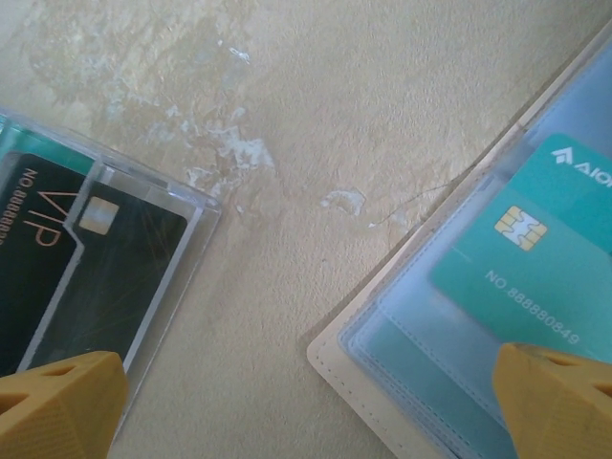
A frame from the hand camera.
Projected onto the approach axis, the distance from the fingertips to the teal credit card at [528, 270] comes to 1.9 cm.
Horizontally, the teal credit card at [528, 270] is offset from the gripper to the right.
